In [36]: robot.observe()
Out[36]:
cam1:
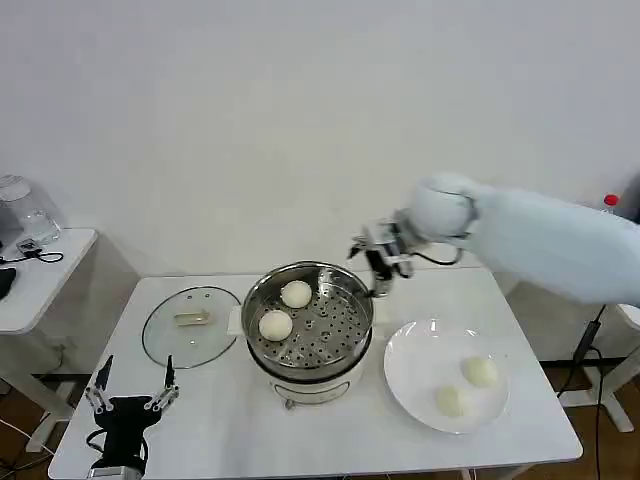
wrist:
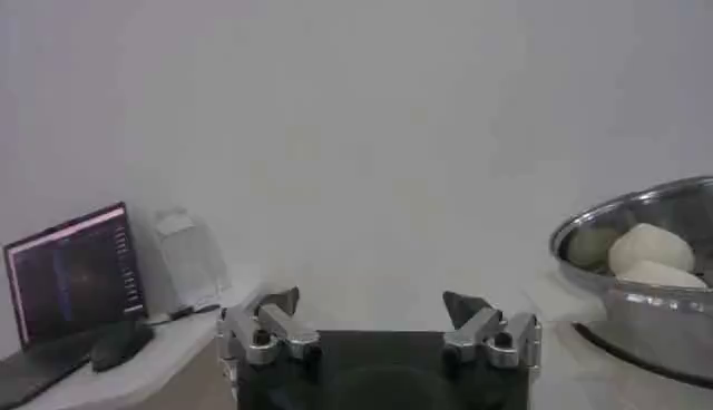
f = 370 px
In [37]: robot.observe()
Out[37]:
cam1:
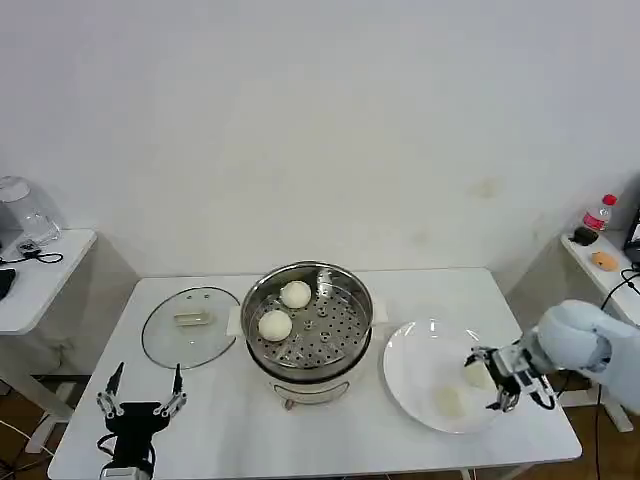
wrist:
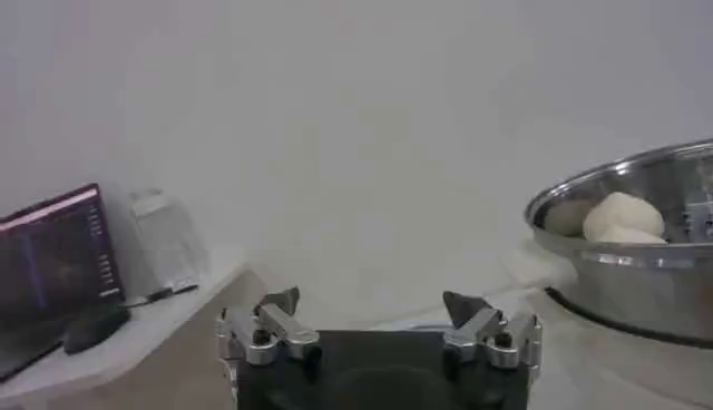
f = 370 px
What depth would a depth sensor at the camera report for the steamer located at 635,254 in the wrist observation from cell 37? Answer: Somewhere near 25 cm.
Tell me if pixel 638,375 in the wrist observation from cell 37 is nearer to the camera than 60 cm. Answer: yes
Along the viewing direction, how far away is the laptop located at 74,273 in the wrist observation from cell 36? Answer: Close to 82 cm.
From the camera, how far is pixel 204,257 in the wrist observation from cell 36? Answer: 78 cm, roughly.
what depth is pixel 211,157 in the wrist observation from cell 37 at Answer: I'd estimate 74 cm.
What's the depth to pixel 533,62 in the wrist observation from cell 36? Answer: Close to 61 cm.
